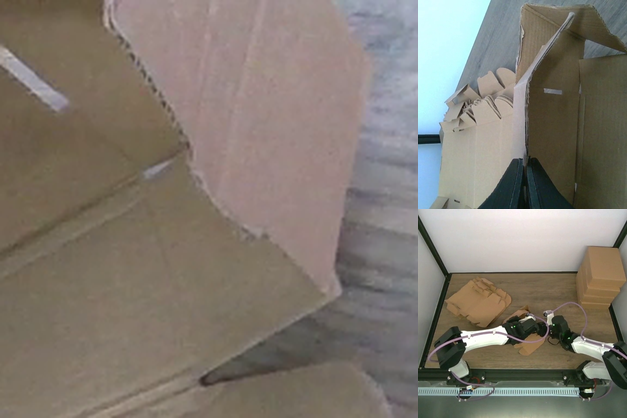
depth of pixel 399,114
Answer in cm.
Around 22.7 centimetres.
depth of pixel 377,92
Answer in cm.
Around 23.3 centimetres.
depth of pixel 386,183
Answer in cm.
Around 21.7 centimetres.
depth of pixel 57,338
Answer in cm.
Around 22.9 centimetres.
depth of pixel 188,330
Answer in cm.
Around 21.8 centimetres.
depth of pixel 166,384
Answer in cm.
Around 21.3 centimetres.
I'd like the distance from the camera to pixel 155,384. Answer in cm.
Around 21.4 centimetres.
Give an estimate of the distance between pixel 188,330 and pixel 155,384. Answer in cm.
Around 1.6 centimetres.
